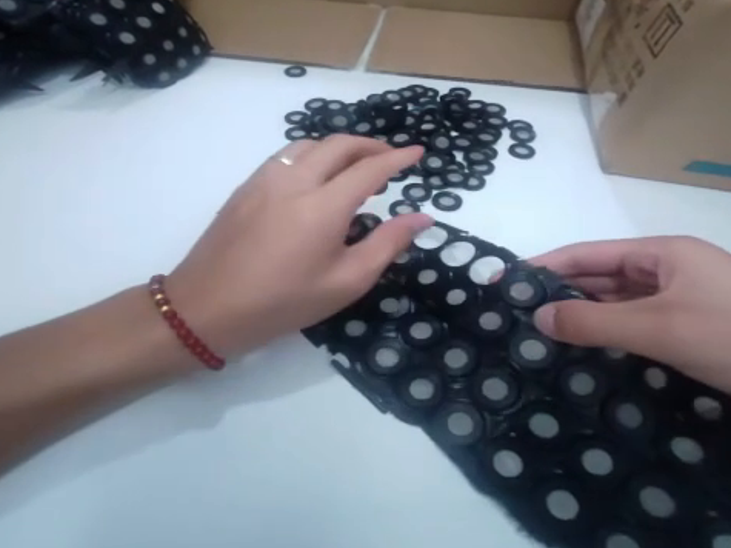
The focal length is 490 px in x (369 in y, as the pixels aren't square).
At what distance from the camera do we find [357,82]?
1.199 feet

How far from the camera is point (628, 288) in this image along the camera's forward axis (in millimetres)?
225

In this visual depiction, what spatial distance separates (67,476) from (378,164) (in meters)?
0.20

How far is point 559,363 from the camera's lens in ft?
0.71

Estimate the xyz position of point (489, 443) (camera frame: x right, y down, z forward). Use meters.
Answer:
(0.048, 0.083, 0.217)

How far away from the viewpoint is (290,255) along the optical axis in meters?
0.19

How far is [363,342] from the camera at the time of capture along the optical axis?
24.7 centimetres

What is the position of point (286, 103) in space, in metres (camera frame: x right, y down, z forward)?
(-0.063, -0.173, 0.347)

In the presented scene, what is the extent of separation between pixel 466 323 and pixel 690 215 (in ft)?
0.62

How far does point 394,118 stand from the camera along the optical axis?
319 millimetres

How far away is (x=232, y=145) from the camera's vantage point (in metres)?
0.32

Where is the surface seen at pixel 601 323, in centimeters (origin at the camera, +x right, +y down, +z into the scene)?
(8.5, 2.2, 18.7)

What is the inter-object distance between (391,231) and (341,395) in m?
0.10

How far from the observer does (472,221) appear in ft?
0.95

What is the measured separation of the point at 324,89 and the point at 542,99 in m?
0.18

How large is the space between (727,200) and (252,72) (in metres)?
0.38

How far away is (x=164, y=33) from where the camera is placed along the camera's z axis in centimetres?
32.4
